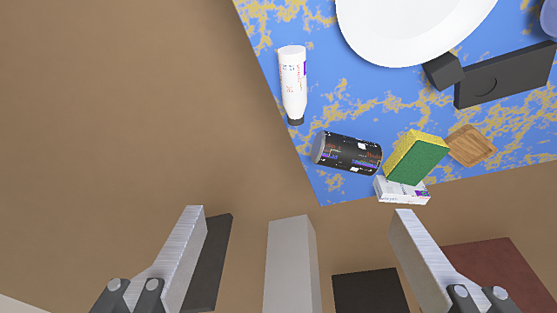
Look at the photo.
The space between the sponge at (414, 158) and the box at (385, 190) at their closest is 1.1 centimeters.
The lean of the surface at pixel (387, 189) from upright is 1°.
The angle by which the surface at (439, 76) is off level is 1°.
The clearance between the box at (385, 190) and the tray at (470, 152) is 8.1 centimeters.
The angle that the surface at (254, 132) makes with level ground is 0°.
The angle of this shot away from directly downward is 41°.
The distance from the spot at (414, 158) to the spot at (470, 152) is 13.0 centimeters.
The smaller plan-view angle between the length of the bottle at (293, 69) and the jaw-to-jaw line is 84°.
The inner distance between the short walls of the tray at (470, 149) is 7.9 centimeters.
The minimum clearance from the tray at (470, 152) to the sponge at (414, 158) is 0.7 centimeters.
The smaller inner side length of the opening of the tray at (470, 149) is 4.6 centimeters.
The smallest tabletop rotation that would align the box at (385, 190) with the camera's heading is 88°.
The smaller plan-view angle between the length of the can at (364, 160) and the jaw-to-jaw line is 15°.
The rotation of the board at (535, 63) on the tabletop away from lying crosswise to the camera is 22°.
